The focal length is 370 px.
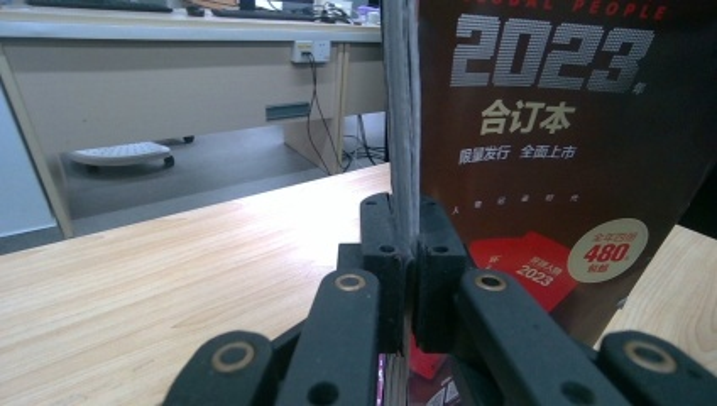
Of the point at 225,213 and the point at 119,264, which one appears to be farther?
the point at 225,213

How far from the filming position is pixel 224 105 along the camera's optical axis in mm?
1391

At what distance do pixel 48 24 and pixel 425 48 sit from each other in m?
1.308

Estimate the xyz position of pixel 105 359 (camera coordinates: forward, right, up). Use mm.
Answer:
(269, -187, -117)

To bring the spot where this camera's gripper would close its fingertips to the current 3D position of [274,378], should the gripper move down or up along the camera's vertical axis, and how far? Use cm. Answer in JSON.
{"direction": "down", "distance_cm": 2.1}

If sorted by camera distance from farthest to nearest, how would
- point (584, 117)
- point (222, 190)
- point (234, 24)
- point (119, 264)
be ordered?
point (222, 190) → point (234, 24) → point (119, 264) → point (584, 117)

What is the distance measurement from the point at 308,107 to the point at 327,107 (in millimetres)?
93

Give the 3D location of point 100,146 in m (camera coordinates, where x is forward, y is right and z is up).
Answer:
(1.215, -0.858, 0.187)

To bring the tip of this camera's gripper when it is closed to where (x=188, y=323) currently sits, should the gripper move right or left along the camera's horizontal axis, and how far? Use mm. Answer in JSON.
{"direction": "left", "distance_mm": 152}

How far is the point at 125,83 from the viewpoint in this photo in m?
1.176

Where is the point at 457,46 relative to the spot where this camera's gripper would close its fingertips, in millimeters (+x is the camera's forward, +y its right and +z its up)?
(1, 20, 55)

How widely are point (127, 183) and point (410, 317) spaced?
5.670ft

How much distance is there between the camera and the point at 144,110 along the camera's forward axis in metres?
1.244

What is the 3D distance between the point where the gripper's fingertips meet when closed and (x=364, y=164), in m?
1.797

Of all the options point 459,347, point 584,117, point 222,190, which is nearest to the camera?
point 459,347

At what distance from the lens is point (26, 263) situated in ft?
1.140

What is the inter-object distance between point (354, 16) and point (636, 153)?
1.808 meters

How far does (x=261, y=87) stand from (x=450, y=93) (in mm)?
1439

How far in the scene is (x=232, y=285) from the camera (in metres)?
0.348

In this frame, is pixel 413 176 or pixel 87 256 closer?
pixel 413 176

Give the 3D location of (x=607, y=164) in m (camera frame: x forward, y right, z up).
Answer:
(0.168, 0.116, 0.017)

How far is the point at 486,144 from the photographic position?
14.4cm

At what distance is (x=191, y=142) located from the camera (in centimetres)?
195.0

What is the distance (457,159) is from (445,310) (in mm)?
75

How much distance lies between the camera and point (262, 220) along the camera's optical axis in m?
0.448

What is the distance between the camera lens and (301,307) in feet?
1.091

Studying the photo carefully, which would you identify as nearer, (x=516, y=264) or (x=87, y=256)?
(x=516, y=264)
